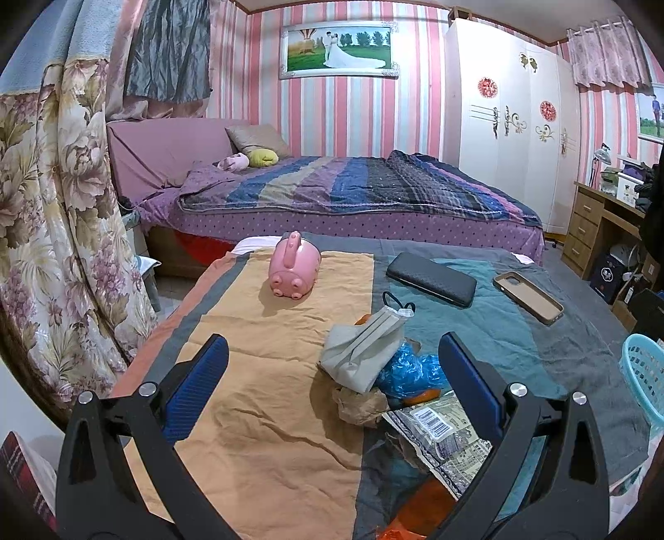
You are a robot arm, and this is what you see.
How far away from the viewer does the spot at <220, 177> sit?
Roughly 124.3 cm.
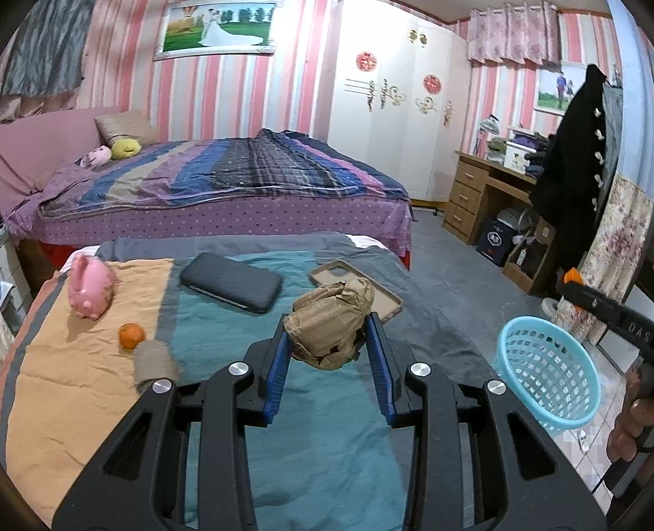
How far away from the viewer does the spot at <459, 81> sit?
Roughly 202.1 cm.
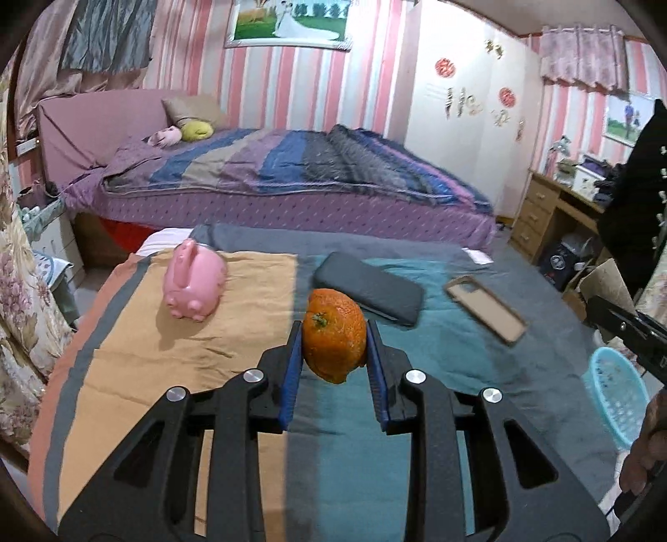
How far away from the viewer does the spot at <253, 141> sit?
Roughly 132.8 cm.
